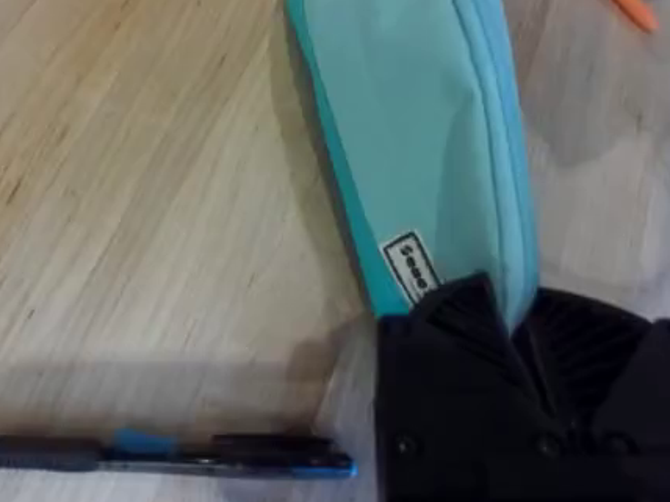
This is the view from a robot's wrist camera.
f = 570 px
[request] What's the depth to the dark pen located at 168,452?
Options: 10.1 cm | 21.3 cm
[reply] 21.3 cm
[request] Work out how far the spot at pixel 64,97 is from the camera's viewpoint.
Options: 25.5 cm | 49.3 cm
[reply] 25.5 cm
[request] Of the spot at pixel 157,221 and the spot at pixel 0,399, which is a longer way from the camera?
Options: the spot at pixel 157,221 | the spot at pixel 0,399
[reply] the spot at pixel 157,221
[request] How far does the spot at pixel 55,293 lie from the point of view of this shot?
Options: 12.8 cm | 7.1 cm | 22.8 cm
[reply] 22.8 cm
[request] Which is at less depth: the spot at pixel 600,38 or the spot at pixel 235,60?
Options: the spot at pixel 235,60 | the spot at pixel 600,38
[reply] the spot at pixel 235,60
